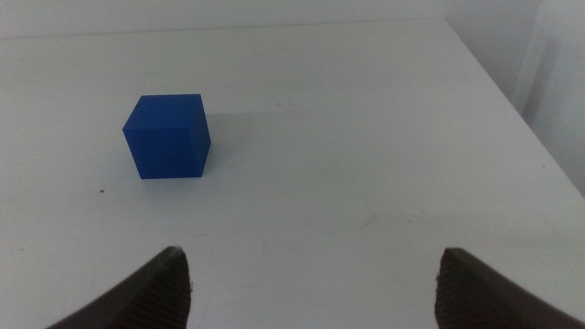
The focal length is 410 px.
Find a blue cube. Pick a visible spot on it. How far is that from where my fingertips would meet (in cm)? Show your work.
Where the fingertips would meet: at (315, 273), depth ≈ 11.9 cm
Blue cube: at (168, 135), depth ≈ 31.9 cm
Ahead = object depth - fingertip depth = 31.9 - 11.9 = 20.0 cm
Right of the fingertips ≈ -10.2 cm
Down from the fingertips ≈ -5.3 cm
Straight-line distance = √(ahead² + right² + down²) = √(20.0² + (-10.2)² + (-5.3)²) = 23.1 cm
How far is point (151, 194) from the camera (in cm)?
33.6
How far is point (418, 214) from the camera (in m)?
0.307
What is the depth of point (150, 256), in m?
0.288
